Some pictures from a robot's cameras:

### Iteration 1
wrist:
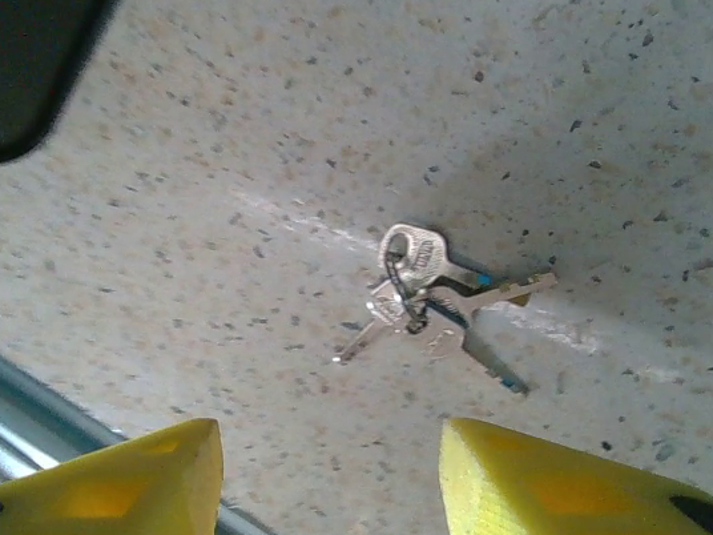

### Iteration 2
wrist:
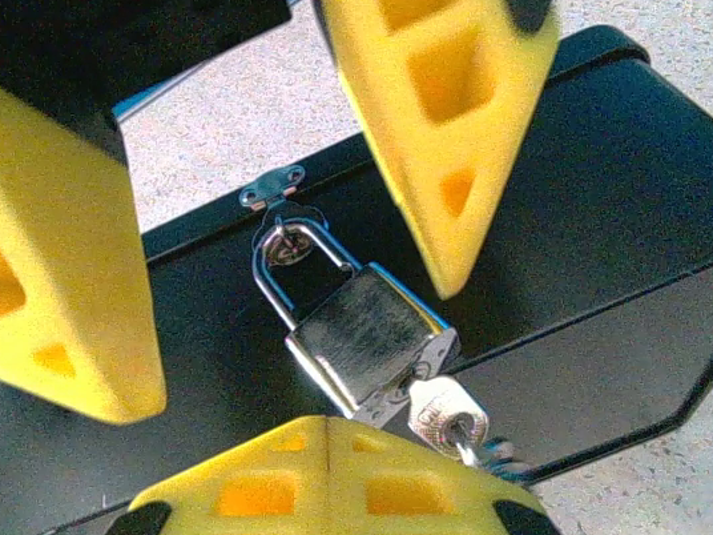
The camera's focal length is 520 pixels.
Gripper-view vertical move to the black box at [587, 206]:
up
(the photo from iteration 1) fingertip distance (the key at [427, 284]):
5.2 cm
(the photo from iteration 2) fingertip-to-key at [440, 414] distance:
2.8 cm
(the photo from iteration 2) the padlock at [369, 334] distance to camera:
11.3 cm
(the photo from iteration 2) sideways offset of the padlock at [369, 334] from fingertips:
0.9 cm right
